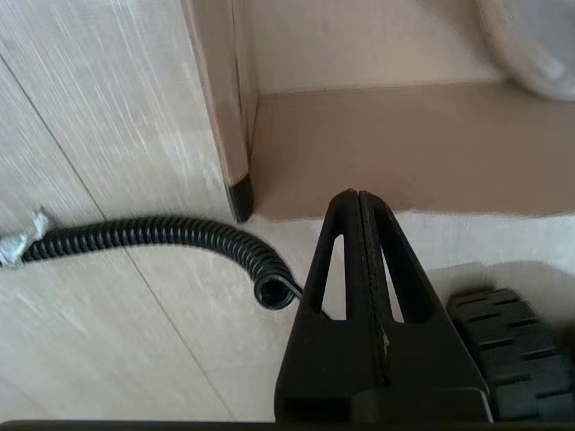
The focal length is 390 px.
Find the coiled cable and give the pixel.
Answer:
(137, 233)

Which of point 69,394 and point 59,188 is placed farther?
point 69,394

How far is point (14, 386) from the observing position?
1.443 ft

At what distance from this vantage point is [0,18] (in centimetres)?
23.6

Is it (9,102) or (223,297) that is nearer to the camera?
(9,102)

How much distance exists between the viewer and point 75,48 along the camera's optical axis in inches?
9.72

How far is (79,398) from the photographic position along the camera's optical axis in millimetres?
464

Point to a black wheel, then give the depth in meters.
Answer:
(515,341), 0.289 meters

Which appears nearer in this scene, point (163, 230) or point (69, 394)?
point (163, 230)

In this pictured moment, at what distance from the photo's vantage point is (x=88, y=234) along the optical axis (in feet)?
1.007

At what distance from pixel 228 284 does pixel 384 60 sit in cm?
23.8

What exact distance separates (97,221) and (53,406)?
0.941 ft

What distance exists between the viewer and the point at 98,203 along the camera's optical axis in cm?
31.2

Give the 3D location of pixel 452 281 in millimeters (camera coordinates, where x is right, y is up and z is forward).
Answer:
(164, -65, 376)

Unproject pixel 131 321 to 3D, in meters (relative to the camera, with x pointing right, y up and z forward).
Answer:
(-0.151, -0.104, 0.394)

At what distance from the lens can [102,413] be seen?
0.485 m

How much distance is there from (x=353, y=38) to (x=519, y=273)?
0.945 feet

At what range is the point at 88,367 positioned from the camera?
43.0 cm

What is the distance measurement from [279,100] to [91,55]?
116 millimetres
